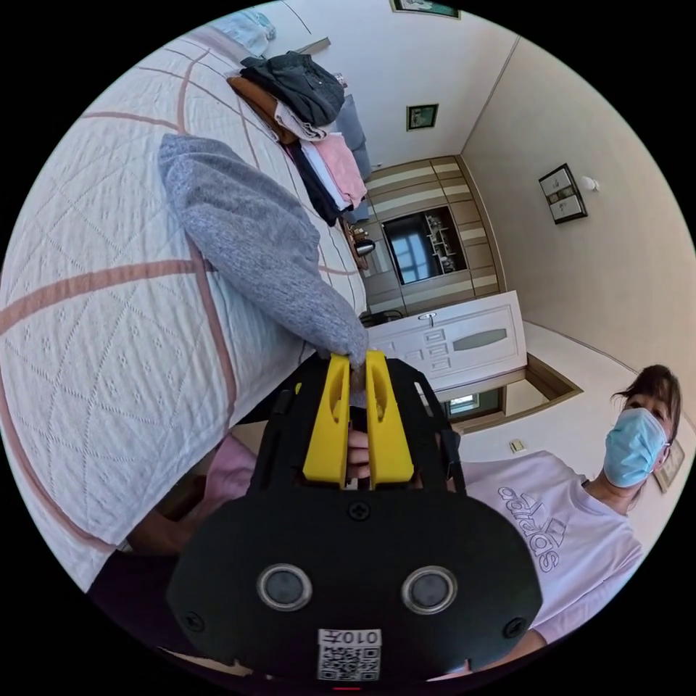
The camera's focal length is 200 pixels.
Seen from the camera, point (478,291) lies at a depth of 3.86 metres.
The range offset of point (382,227) beyond point (483,340) is 1.41 metres.
In this image, the depth of point (210,341) is roughly 0.15 metres.
In this image, point (367,275) is behind point (185,455) by roughly 4.03 metres.
